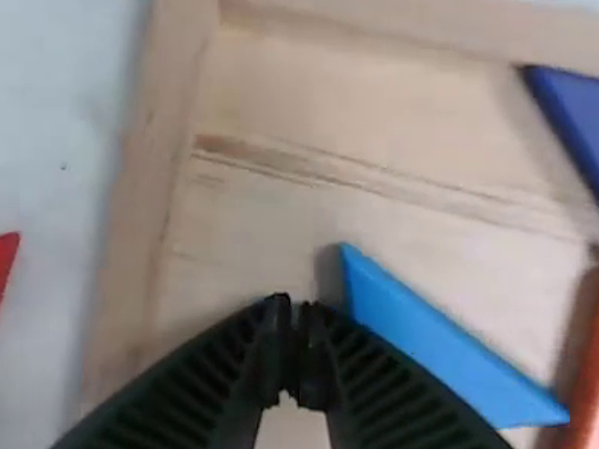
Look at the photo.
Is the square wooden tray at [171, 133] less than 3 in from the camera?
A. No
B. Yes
A.
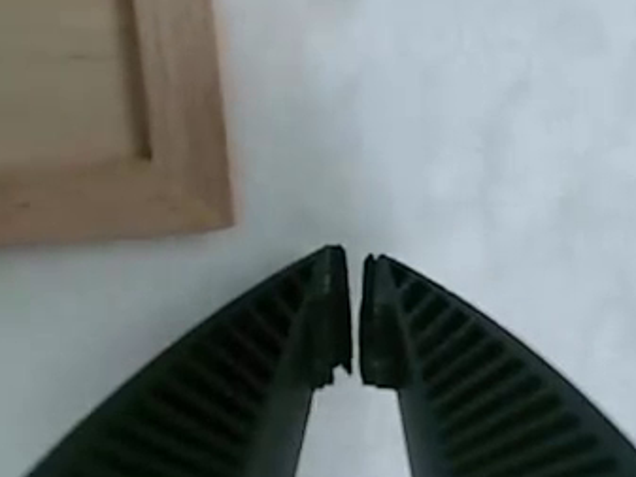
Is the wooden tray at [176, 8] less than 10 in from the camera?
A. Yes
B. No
A.
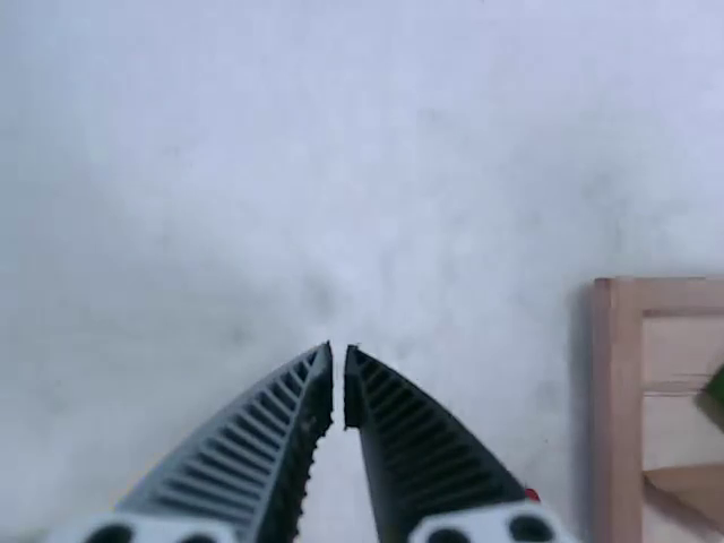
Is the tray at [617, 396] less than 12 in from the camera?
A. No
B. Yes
B.
